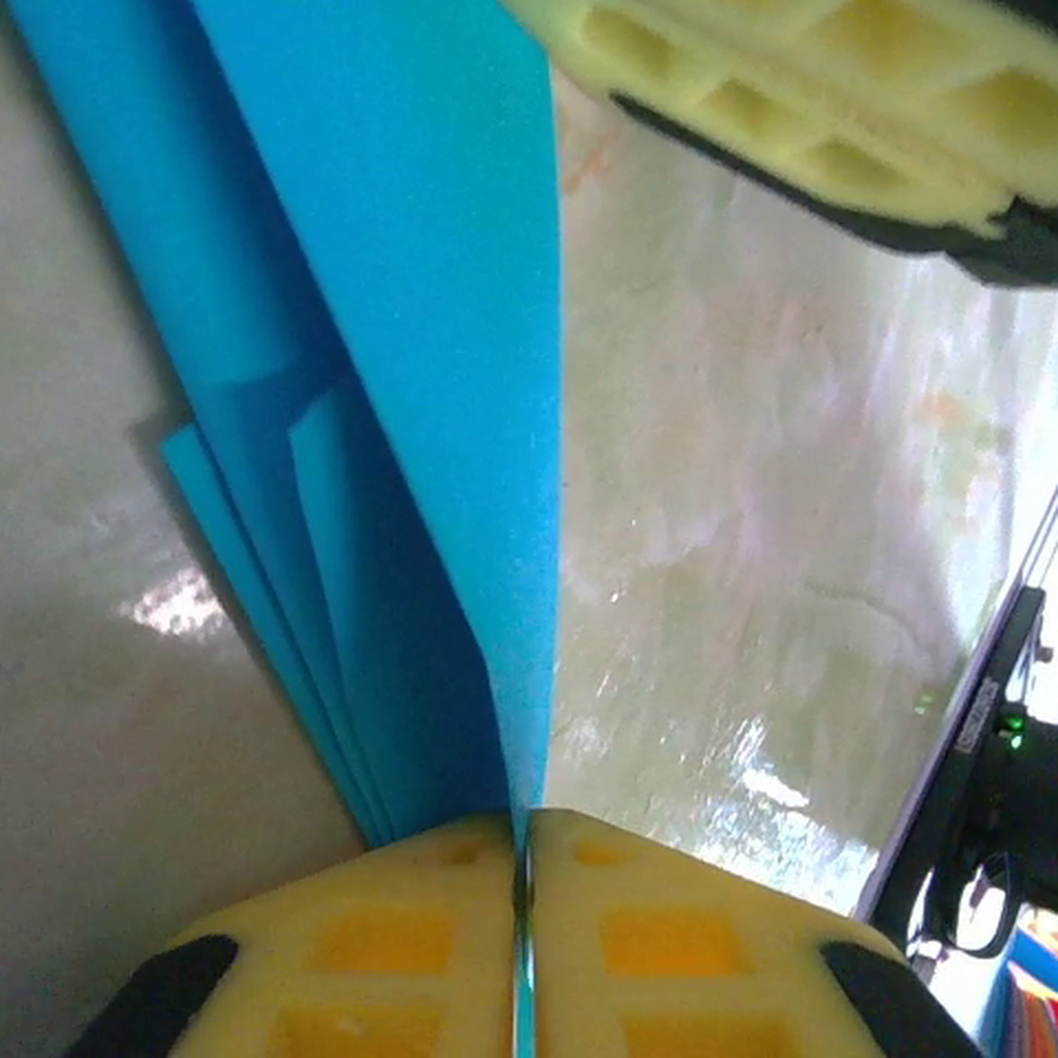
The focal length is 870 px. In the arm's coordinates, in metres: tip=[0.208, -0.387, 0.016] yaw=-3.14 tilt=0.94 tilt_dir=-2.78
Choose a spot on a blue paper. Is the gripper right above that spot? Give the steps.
Blue paper: at (397, 115)
Going straight down, the gripper lands at: (523, 799)
Gap right in the image ≈ -0.017 m
Gap up in the image ≈ 0.067 m
Image right, in the arm's axes = (cos(yaw), sin(yaw)) = (cos(-3.14), sin(-3.14)) = (-1.000, -0.002)
Image up, in the arm's axes = (-sin(yaw), cos(yaw)) = (0.002, -1.000)
Move = gap right × image right + gap up × image up = -0.017 × (-1.000, -0.002) + 0.067 × (0.002, -1.000) = (0.017, -0.067) m
New position = tip + move = (0.208, -0.387) + (0.017, -0.067) = (0.225, -0.454) m
Length of the move = √(0.017² + (-0.067)²) = 0.069 m
Lined up (within 0.02 m)? 0.069 ≥ 0.02, so no
